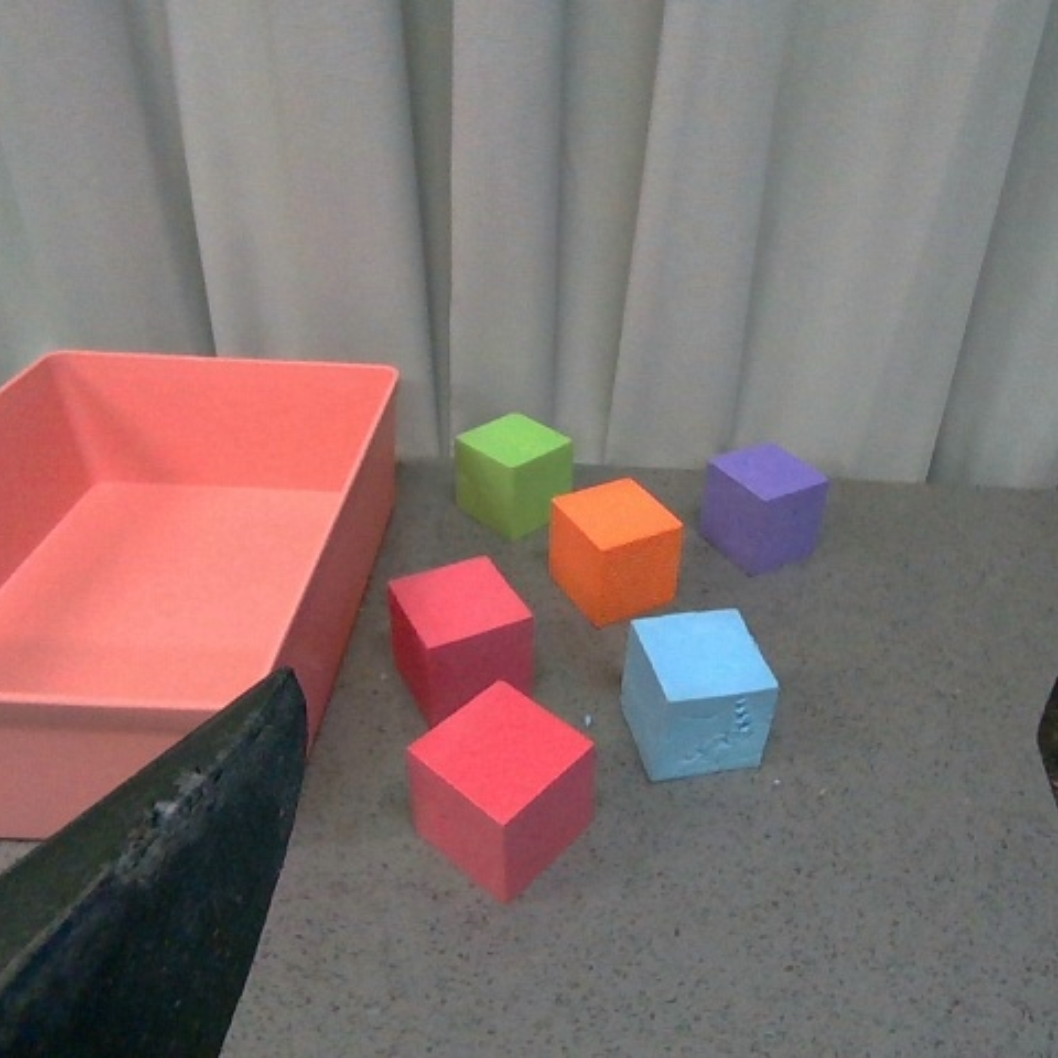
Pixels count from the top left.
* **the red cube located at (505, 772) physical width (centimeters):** 7.9
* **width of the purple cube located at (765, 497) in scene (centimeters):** 8.0
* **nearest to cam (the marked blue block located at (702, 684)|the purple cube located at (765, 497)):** marked blue block
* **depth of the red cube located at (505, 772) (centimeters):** 37.6
